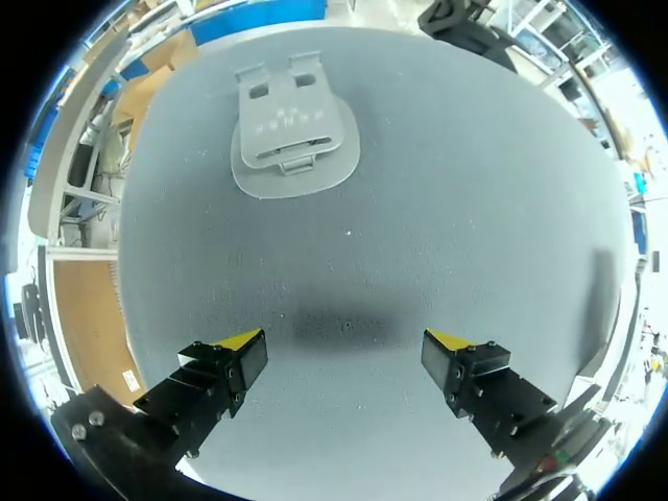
Question: Camera-to-spot at pixel (516, 221) range?
Answer: approximately 5.4 inches

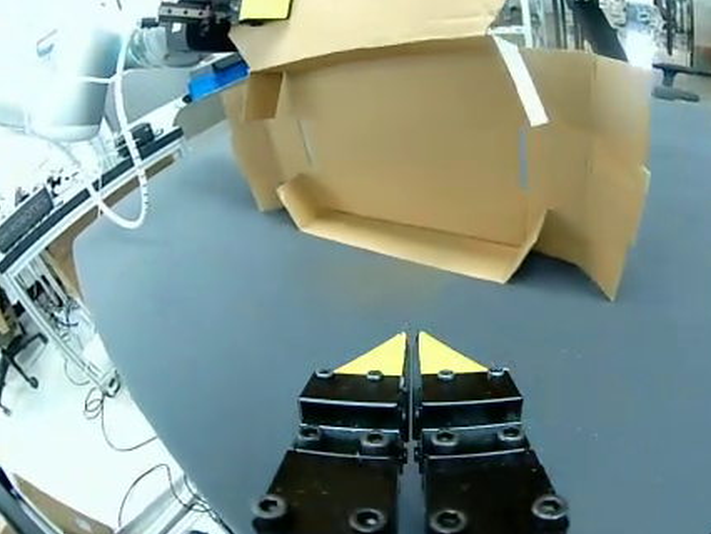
Question: Camera-to-spot at pixel (536, 157) range?
Answer: approximately 7.0 inches

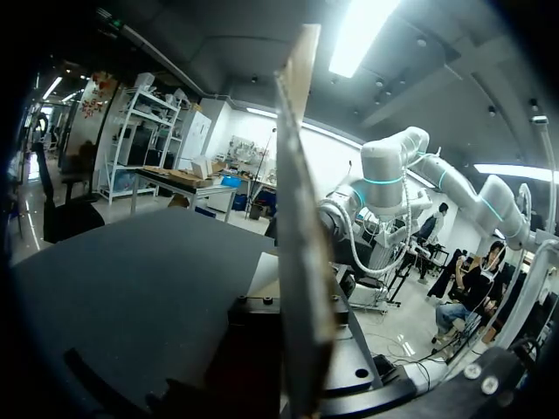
Question: Camera-to-spot at pixel (202, 97) range?
Answer: approximately 141.6 inches

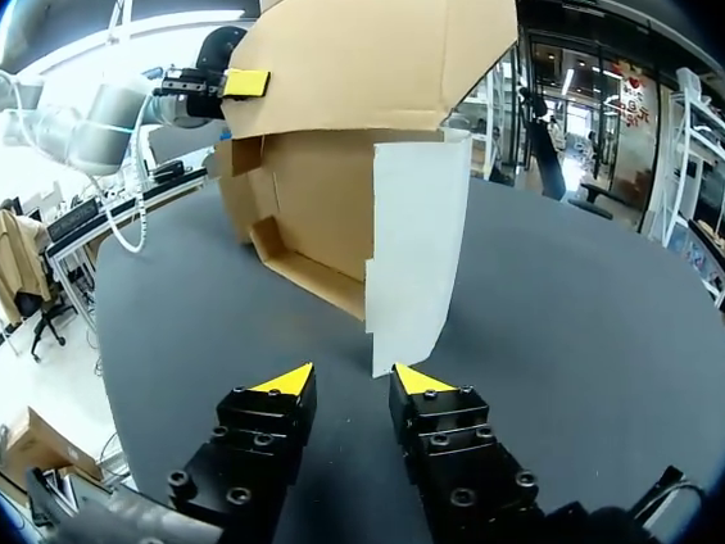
Question: Camera-to-spot at pixel (411, 359) range?
Answer: approximately 6.4 inches

